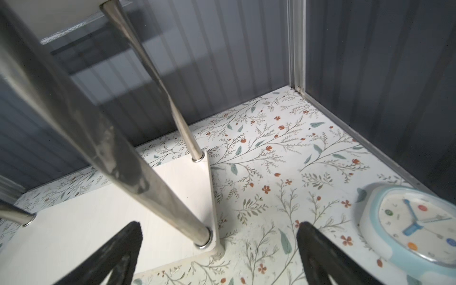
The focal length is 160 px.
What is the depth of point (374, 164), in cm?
28.6
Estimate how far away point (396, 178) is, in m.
0.260
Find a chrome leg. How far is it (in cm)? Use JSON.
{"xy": [35, 77], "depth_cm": 8.2}
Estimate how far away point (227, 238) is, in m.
0.285
